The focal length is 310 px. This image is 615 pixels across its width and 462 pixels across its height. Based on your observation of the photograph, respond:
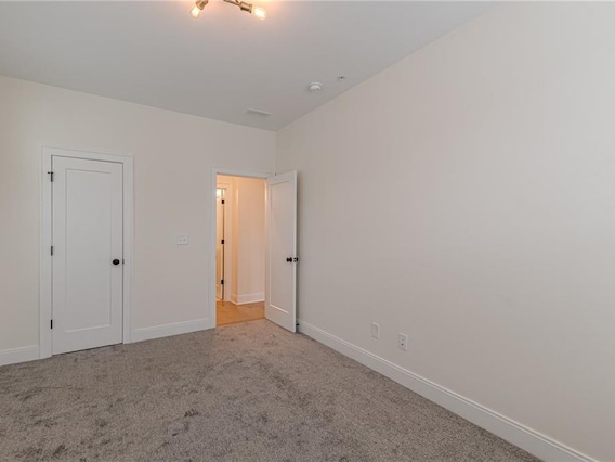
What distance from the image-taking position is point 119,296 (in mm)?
3639

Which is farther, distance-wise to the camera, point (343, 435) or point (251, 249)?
point (251, 249)

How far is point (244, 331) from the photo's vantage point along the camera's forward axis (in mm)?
4068

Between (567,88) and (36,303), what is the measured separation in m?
4.68

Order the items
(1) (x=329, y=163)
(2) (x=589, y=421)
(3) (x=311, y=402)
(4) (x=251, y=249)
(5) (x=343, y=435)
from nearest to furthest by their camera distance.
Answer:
(2) (x=589, y=421) < (5) (x=343, y=435) < (3) (x=311, y=402) < (1) (x=329, y=163) < (4) (x=251, y=249)

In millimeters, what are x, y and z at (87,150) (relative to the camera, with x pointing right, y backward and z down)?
(-2371, -3470, -872)

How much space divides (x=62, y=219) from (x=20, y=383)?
1542 millimetres

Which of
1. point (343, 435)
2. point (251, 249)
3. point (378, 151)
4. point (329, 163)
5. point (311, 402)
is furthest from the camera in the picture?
point (251, 249)

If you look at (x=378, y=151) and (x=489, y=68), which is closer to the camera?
(x=489, y=68)

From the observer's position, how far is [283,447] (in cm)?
190

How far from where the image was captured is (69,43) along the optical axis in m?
2.52

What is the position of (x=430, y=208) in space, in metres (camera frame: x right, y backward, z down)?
(0.97, -2.43, -0.17)

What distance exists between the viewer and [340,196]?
3410mm

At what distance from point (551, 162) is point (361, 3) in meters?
1.52

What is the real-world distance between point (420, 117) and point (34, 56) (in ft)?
10.7

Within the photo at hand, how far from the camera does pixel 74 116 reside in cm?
341

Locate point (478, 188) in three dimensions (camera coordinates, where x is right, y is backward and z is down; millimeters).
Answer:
(1170, -2111, -293)

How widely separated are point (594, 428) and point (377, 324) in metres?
1.58

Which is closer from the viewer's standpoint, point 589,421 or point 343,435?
point 589,421

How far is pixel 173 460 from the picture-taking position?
5.92 ft

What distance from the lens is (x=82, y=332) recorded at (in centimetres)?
346

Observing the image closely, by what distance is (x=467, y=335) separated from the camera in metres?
2.17

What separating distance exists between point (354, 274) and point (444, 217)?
116 centimetres
